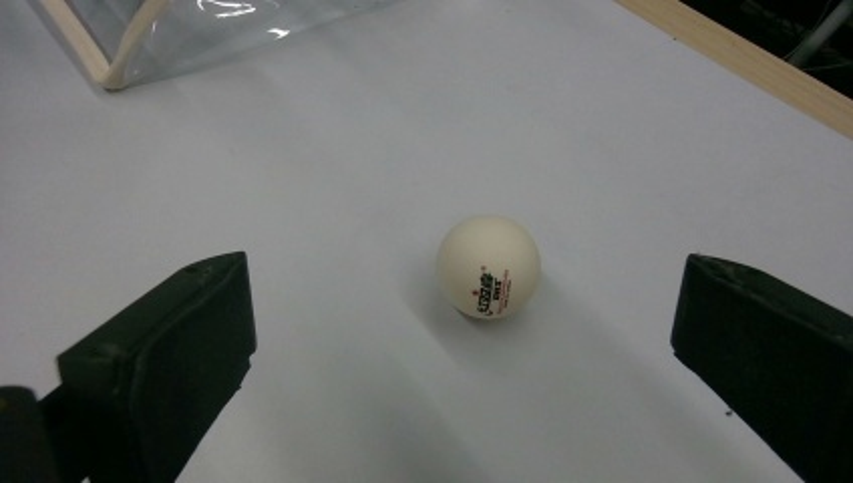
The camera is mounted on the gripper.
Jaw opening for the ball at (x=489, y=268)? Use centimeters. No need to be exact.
The ball at (x=489, y=268): about 4 cm.
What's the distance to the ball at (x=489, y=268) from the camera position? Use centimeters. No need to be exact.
15 cm, roughly.
